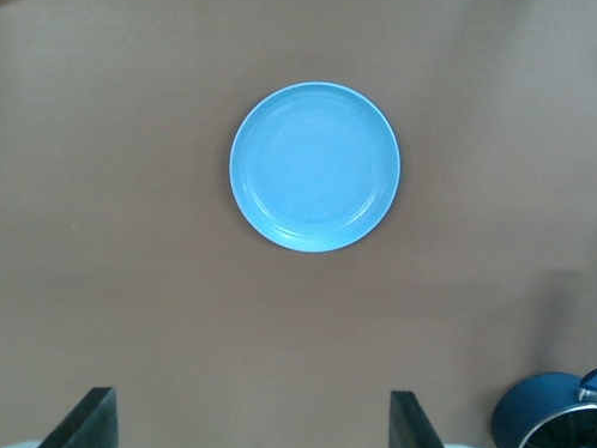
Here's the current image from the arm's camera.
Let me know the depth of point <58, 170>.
Maybe 564 mm.

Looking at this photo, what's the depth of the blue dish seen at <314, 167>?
Its depth is about 560 mm.

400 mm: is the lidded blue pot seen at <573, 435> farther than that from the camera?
Yes

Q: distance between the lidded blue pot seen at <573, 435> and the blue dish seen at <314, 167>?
About 470 mm.

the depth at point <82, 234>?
Around 583 mm.

